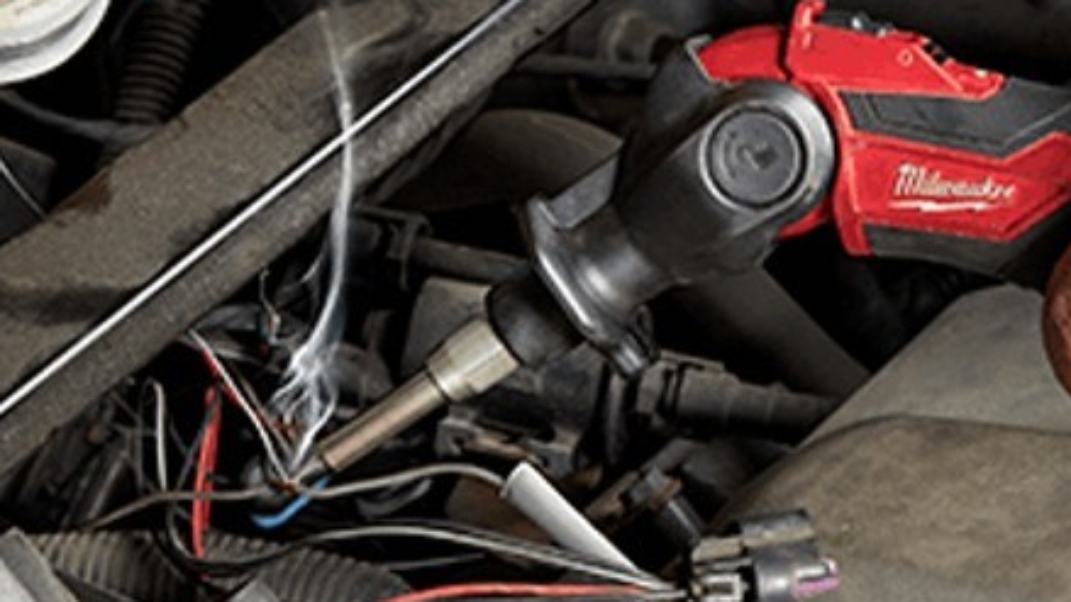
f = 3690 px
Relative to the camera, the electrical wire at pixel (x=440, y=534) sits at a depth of 71.1cm.
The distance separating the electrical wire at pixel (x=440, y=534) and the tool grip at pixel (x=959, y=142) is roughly 12.6cm.
